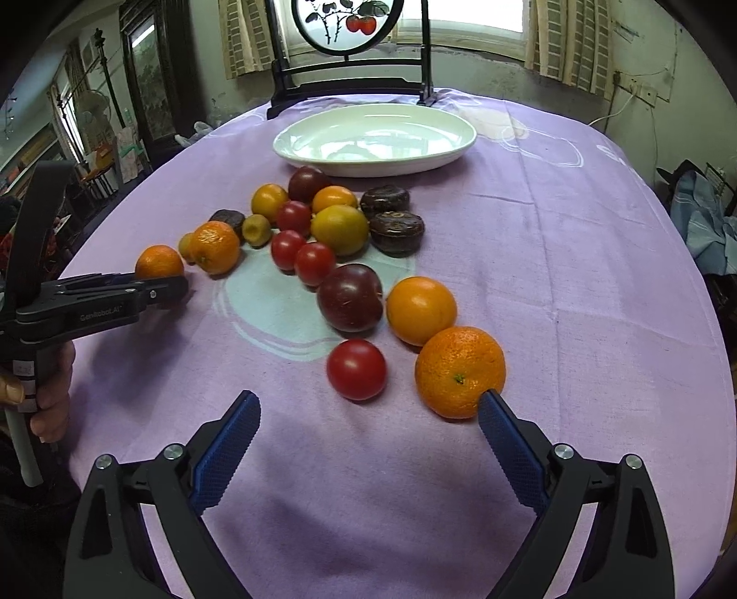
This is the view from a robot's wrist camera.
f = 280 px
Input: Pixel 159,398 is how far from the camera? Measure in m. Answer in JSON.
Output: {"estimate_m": 0.148}
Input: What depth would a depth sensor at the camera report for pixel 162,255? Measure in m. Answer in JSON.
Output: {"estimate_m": 0.175}
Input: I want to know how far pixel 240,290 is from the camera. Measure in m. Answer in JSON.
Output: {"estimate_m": 0.196}
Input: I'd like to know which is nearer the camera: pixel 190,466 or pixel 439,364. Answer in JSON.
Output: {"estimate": "pixel 190,466"}
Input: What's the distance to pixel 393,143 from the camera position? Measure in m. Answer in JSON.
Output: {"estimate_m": 0.321}
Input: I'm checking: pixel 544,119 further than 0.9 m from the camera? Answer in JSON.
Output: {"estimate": false}
